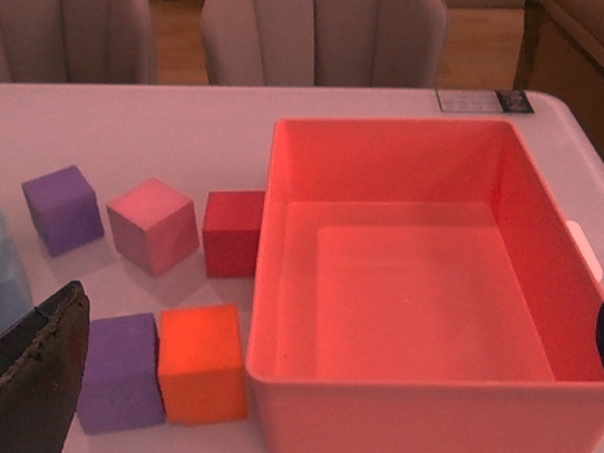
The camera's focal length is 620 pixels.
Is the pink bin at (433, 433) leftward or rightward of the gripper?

Right

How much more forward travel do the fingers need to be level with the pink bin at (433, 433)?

0.185 meters

